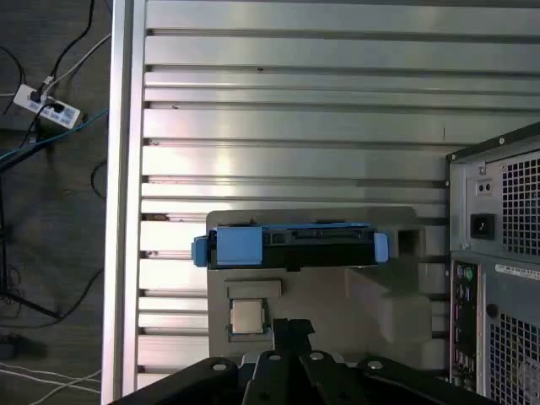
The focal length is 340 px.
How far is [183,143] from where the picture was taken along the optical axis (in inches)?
14.17

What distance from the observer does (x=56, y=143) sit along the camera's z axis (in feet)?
3.934

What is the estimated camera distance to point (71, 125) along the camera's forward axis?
3.881 ft

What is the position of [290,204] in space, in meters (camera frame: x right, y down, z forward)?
(0.024, -0.002, 0.355)

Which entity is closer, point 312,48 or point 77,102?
point 312,48

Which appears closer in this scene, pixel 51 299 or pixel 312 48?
pixel 312 48

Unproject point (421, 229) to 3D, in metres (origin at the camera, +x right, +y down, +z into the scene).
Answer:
(0.142, 0.022, 0.308)

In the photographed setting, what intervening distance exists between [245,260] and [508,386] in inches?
9.37

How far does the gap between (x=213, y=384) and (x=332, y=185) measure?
0.282m

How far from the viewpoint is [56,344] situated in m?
1.178

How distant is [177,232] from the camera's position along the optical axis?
0.355 m

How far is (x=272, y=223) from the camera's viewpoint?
1.135ft

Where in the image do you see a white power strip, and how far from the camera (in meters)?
[38,105], 1.175 meters

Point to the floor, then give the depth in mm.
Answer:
(50, 219), 1189 mm

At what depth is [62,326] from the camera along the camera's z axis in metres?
1.180

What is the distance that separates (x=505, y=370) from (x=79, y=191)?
128.5 centimetres

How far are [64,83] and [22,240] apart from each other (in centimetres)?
58.7

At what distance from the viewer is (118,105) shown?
356mm
